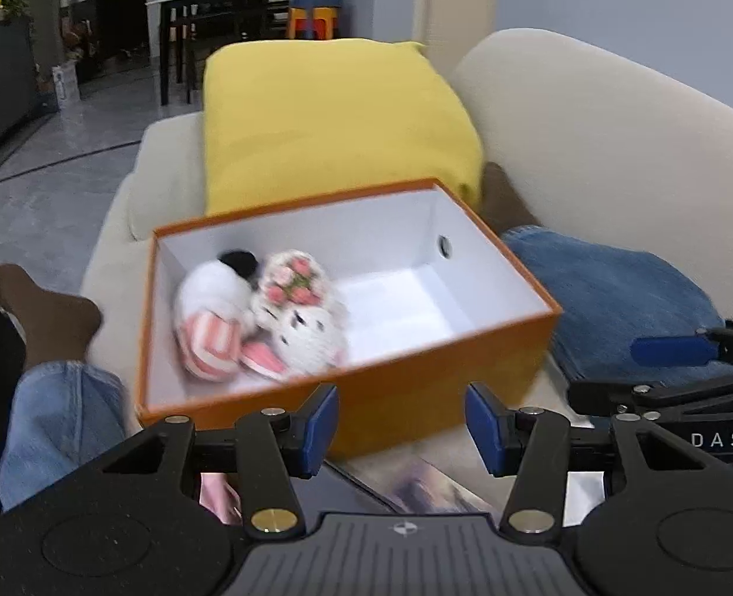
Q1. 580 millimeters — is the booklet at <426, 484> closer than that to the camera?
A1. Yep

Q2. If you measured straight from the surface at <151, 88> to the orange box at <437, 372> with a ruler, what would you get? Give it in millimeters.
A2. Looks like 3526 millimeters.

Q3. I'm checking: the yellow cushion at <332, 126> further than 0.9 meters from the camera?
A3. Nope

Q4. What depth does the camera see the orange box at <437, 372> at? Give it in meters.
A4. The camera is 0.294 meters from the orange box at <437, 372>.

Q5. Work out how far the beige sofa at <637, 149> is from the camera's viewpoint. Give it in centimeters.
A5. The beige sofa at <637, 149> sits about 45.4 centimeters away.

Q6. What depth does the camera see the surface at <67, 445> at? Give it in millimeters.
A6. 261 millimeters, roughly.

